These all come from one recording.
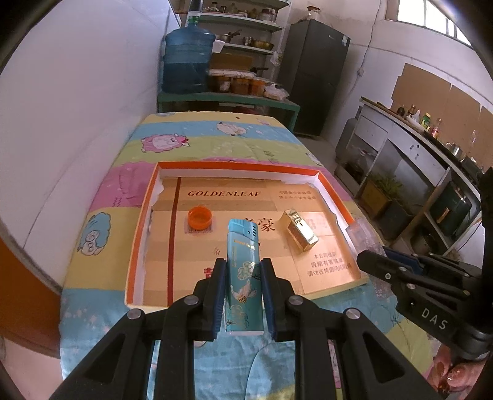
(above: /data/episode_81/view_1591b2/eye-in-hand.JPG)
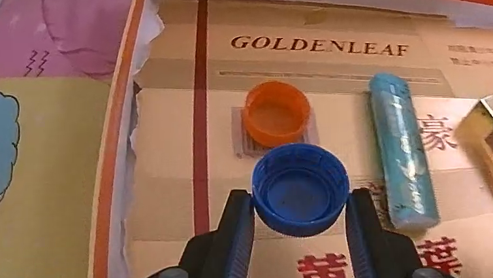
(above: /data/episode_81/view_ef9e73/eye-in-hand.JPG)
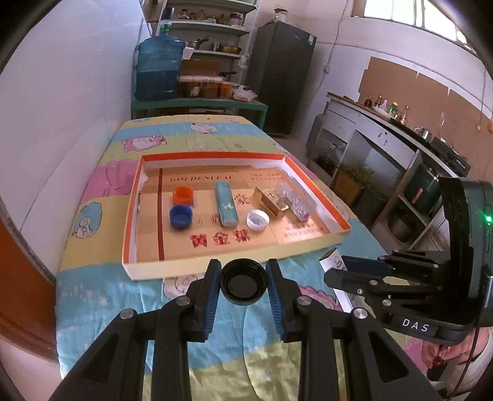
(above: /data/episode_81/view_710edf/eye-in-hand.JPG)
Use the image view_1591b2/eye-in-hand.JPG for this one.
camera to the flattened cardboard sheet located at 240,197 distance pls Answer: 29.5 cm
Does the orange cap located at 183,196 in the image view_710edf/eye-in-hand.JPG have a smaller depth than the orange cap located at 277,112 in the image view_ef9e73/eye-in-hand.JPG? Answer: no
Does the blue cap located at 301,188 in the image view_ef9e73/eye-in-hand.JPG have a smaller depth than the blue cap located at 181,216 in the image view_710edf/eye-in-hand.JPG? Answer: yes
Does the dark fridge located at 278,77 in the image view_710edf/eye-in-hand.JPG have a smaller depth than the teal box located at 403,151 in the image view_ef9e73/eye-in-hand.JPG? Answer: no
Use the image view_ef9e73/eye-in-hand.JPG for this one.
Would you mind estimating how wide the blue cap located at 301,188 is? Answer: 3.1 cm
